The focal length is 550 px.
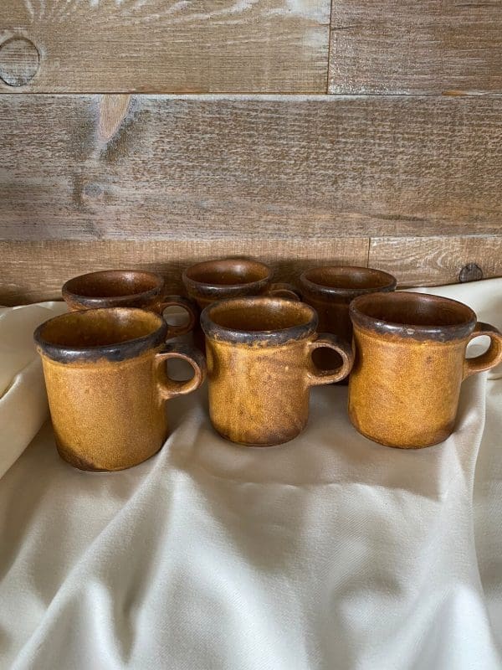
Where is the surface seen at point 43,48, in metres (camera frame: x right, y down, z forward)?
(-0.27, -0.37, 0.71)

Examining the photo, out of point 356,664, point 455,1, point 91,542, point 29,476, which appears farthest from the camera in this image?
point 455,1

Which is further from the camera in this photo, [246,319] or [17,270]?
[17,270]

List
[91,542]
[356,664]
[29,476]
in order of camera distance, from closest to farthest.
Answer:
1. [356,664]
2. [91,542]
3. [29,476]

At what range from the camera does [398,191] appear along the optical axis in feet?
2.63

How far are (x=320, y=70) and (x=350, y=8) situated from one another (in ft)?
0.26

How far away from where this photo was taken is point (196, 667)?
0.38m

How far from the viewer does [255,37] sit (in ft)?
2.35

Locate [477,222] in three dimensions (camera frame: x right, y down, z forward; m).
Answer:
(0.34, -0.17, 0.83)

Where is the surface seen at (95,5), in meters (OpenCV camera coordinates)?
(-0.20, -0.42, 0.70)

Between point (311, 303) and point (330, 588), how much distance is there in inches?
15.0

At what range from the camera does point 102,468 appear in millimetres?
552

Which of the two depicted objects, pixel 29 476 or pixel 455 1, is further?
pixel 455 1

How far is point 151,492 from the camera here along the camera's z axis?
50 centimetres

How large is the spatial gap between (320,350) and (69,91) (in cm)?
48

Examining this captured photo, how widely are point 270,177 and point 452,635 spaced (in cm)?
60

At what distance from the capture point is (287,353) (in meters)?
0.56

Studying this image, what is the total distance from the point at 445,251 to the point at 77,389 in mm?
589

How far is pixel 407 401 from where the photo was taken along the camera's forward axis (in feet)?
1.88

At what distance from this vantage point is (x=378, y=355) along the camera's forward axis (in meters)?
0.58

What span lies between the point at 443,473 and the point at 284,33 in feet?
1.90

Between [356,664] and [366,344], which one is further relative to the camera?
[366,344]

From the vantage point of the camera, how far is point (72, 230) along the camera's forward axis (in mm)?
796
